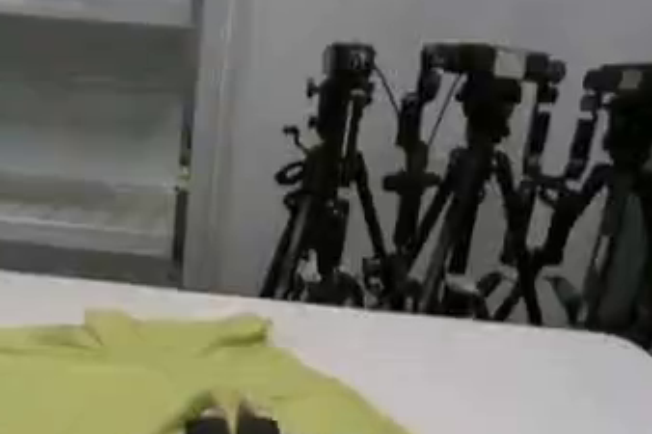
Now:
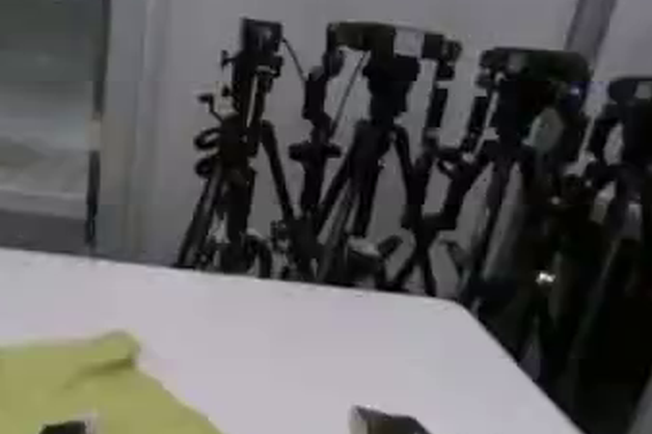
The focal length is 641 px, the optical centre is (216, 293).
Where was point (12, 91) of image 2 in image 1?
[90, 132]
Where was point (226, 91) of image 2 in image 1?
[312, 122]
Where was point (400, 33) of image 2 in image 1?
[500, 54]
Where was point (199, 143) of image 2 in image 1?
[280, 179]
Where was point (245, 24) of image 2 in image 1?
[335, 50]
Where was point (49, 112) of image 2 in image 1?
[126, 152]
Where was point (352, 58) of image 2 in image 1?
[446, 82]
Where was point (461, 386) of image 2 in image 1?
out of view
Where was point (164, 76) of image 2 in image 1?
[241, 113]
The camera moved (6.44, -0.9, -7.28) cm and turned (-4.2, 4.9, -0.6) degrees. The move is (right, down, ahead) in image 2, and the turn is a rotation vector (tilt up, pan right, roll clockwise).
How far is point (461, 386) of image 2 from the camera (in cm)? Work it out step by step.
Match in image 1: out of view, so can't triangulate
Estimated depth ≈ 52.3 cm
